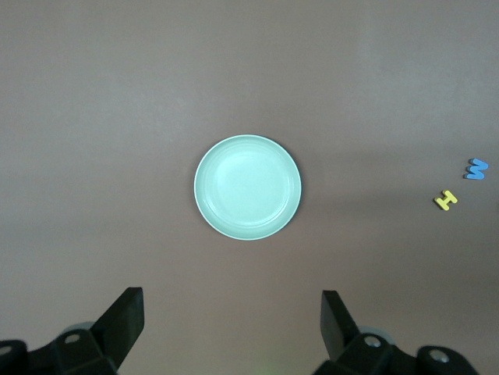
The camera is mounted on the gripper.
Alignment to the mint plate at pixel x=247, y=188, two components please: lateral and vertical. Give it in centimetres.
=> right by 0.1, up by 2.9
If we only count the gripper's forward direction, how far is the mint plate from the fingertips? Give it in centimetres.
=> 42.6
